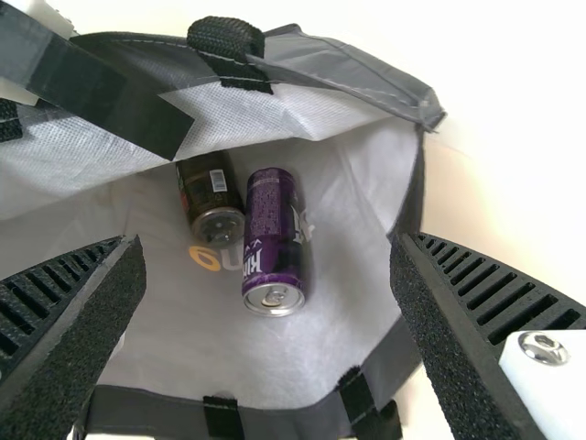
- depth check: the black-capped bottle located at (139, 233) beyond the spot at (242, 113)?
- There isn't a black-capped bottle in this view.
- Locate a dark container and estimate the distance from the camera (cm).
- (209, 194), 38.6 centimeters
